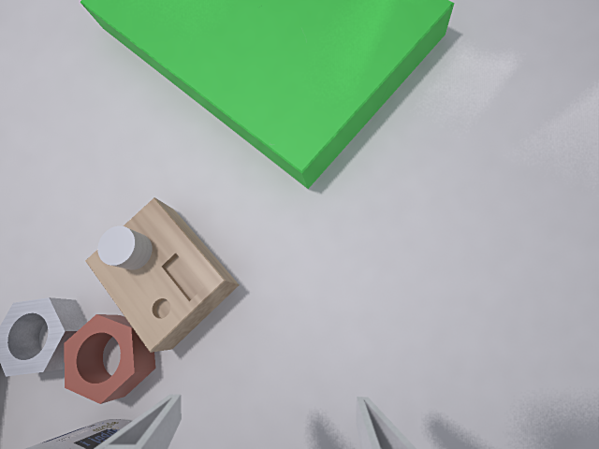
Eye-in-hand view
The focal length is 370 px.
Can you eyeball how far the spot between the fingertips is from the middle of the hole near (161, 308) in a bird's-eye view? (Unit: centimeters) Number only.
8

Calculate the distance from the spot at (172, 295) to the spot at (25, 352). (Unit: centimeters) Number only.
10

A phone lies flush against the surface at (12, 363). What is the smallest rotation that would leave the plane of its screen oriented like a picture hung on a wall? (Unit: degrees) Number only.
89

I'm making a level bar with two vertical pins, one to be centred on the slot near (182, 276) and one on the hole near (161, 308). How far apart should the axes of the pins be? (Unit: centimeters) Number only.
2

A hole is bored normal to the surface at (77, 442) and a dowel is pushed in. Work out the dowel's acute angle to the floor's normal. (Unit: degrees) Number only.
90

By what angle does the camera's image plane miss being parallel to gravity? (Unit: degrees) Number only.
72

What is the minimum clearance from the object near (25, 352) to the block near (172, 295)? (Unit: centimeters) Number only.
3

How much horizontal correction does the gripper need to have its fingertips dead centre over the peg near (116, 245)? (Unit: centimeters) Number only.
11

